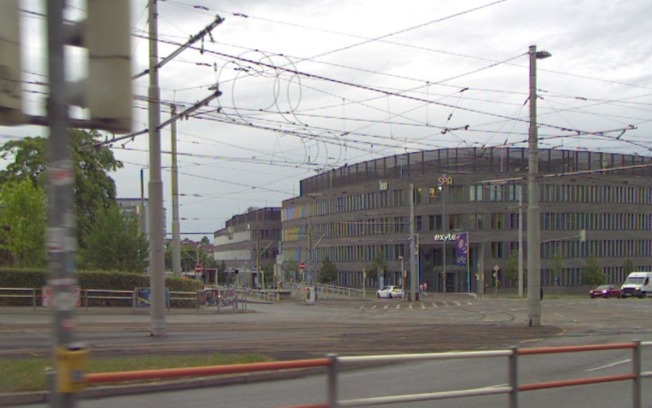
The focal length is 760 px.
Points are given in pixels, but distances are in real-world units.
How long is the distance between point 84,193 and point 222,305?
26573mm

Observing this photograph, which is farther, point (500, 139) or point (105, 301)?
point (105, 301)

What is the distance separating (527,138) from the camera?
31881 mm

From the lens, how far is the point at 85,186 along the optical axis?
6469 centimetres

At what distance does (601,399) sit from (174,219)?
3916 cm

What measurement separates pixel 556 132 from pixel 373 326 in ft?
36.2

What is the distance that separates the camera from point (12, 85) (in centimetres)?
313

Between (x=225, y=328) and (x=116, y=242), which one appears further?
(x=116, y=242)

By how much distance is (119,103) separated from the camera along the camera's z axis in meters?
3.43

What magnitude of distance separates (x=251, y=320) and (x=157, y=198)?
7.04 meters

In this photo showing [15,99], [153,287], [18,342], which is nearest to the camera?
[15,99]

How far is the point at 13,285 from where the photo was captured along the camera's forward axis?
35147 mm

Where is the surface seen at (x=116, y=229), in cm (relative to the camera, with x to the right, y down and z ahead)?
(-1379, 152, 4905)

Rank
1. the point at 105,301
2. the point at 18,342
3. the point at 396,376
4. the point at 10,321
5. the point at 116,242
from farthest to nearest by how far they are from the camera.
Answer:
the point at 116,242
the point at 105,301
the point at 10,321
the point at 18,342
the point at 396,376

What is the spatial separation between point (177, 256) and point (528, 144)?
24.3 m

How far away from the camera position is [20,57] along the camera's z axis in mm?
3238

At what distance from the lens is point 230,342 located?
703 inches

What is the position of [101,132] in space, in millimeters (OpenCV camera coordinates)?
(-1017, -314, 3395)

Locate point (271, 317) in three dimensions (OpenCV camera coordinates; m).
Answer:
(-2.16, 4.23, 29.58)

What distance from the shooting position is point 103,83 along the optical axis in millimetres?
3398

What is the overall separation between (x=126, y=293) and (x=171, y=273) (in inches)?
148

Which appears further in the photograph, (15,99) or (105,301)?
(105,301)

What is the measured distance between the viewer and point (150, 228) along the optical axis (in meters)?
20.6
